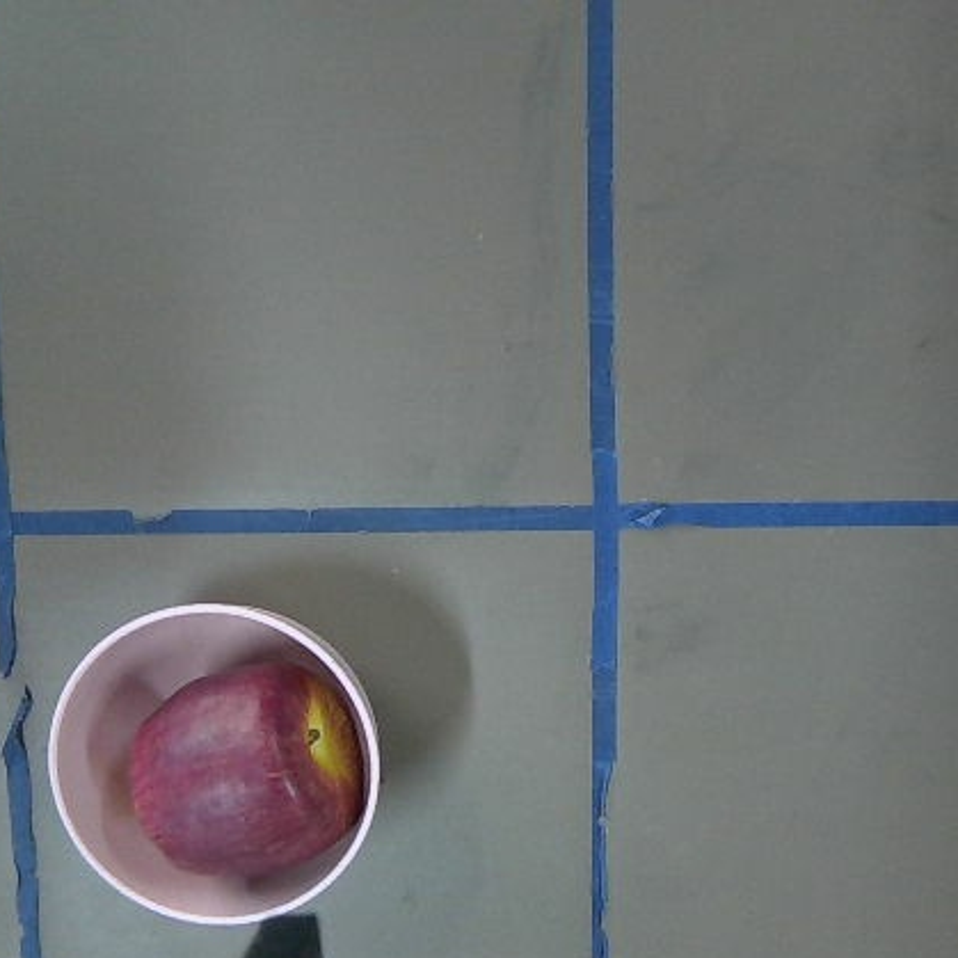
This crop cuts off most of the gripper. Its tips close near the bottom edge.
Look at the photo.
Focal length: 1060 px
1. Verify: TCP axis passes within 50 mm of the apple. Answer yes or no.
No.
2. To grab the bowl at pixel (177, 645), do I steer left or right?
To reach the bowl at pixel (177, 645), the hand has to go left.
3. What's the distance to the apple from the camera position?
The camera's distance to the apple comes out to 363 mm.
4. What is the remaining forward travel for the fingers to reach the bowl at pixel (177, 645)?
The gripper's remaining advance to be level with the bowl at pixel (177, 645) is 252 mm.
